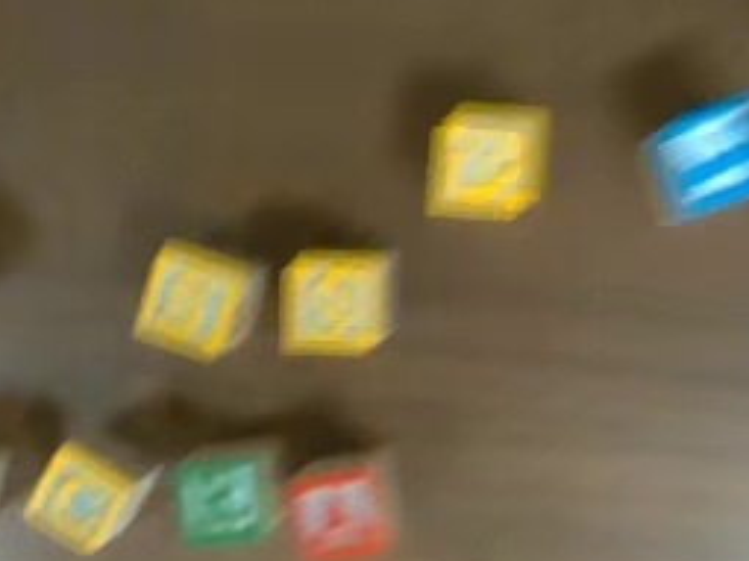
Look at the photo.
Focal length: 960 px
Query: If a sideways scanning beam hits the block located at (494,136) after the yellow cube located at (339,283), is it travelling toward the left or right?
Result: right
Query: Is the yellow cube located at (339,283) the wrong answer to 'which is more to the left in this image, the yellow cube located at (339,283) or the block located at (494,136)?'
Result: no
